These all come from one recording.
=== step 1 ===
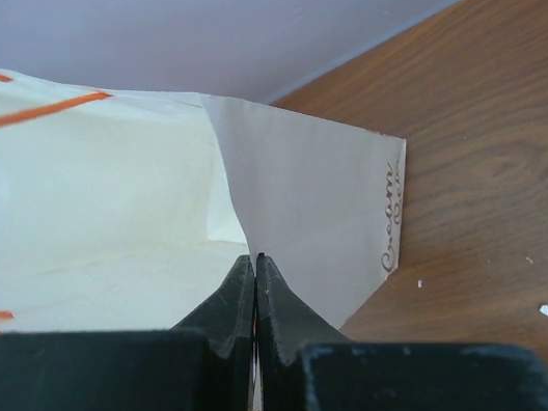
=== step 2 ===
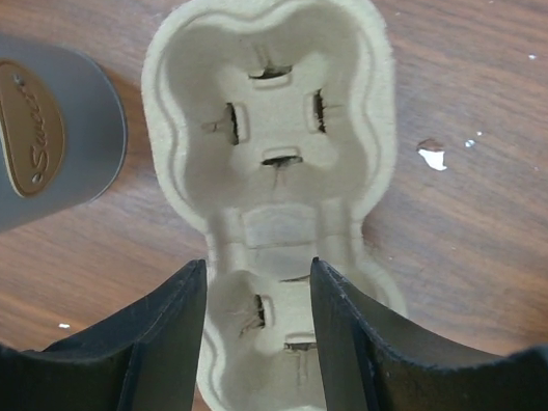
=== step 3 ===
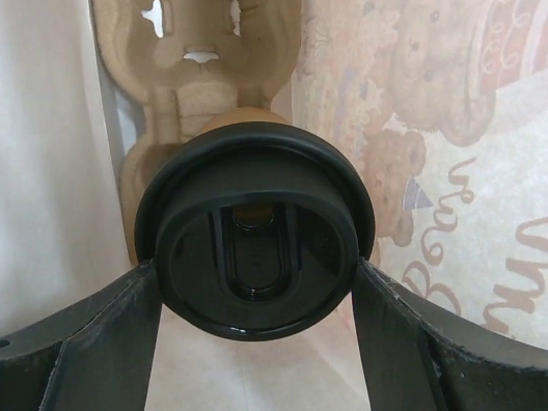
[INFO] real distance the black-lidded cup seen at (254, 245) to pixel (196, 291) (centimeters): 2.6
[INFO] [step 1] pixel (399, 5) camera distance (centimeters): 35.9
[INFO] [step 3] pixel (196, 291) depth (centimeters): 14.2
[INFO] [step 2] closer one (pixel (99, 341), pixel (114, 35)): pixel (99, 341)
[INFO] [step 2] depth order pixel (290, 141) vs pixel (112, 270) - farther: pixel (112, 270)
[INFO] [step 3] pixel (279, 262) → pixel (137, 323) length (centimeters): 5.5
